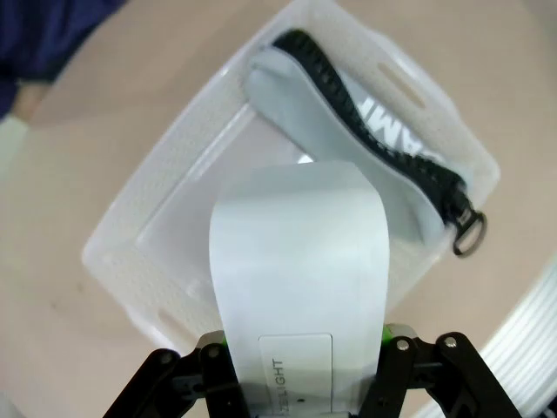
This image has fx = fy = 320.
spatial distance the box @ (300, 270) to the pouch @ (348, 148): 14.2 centimetres
point (150, 20) distance from the basket @ (144, 222): 22.4 centimetres
point (411, 126) distance from point (113, 194): 30.1 centimetres
distance camera to the pouch @ (348, 148): 20.1 centimetres
farther of the box @ (300, 270) and point (455, 312): Point (455, 312)
camera depth of the basket @ (144, 222): 29.4 centimetres
